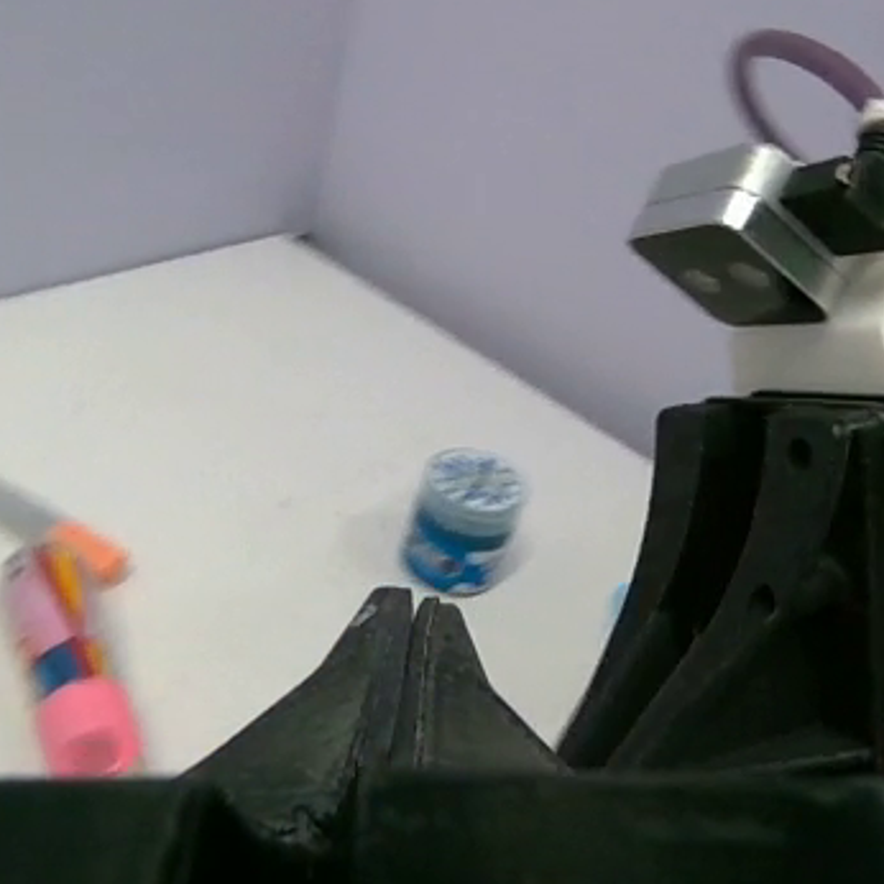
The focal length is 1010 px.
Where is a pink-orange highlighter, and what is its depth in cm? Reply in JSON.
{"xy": [88, 731], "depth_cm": 44.2}
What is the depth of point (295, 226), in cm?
99.2
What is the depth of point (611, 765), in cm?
22.2
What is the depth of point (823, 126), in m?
0.701
